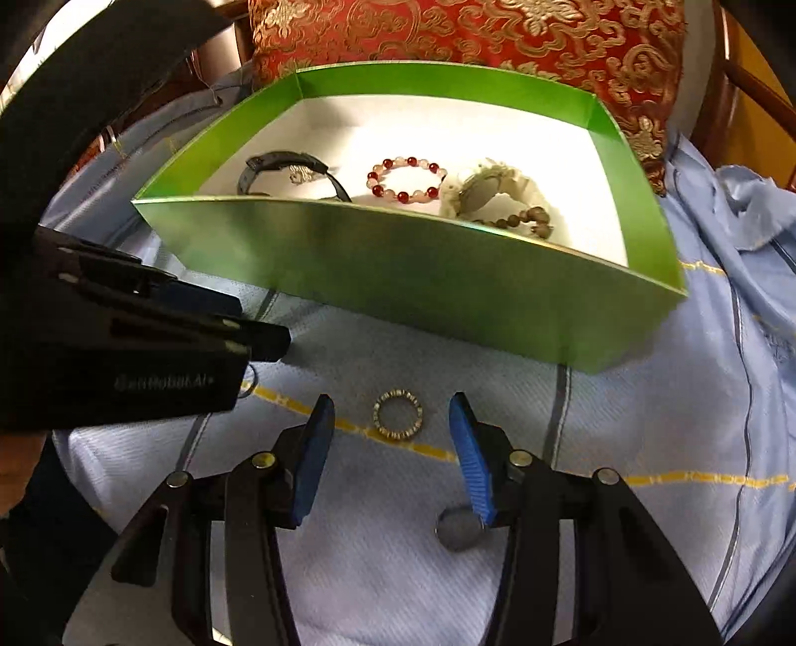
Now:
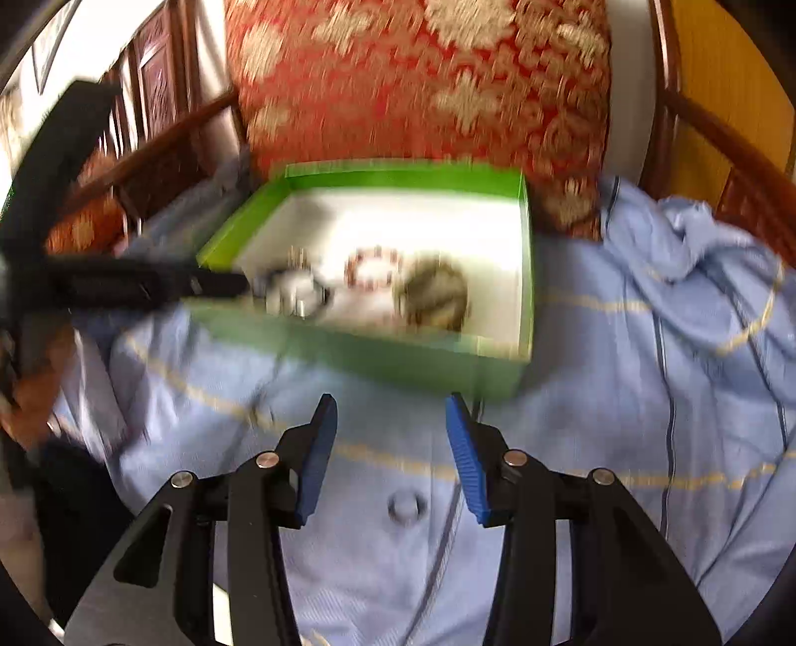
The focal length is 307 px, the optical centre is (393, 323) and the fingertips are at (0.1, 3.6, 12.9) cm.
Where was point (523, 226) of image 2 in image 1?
[610, 147]
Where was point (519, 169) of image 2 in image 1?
[592, 89]
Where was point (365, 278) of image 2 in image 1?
[397, 190]
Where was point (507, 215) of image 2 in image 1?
[574, 139]
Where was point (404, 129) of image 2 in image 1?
[457, 21]
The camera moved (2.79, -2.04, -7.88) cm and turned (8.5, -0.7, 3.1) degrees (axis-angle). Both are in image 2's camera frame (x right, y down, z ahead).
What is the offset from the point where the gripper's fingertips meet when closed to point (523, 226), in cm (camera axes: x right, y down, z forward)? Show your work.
In image 1: (610, 147)
Lens distortion: too large to triangulate
Depth by eye ~ 23.1 cm
Right of the camera ~ 10.8 cm
Down from the camera ~ -8.1 cm
Offset = (right, down, depth) - fingertips = (10.8, -8.1, 23.1) - (0.1, 3.6, 12.9) = (10.7, -11.7, 10.2) cm
Would closing now pinch that exact spot? no
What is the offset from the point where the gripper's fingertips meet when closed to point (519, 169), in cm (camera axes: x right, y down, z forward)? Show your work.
In image 1: (592, 89)
Lens distortion: too large to triangulate
Depth by eye ~ 24.8 cm
Right of the camera ~ 12.0 cm
Down from the camera ~ -14.8 cm
Offset = (right, down, depth) - fingertips = (12.0, -14.8, 24.8) - (0.1, 3.6, 12.9) = (11.9, -18.4, 11.9) cm
Would closing now pinch that exact spot? no
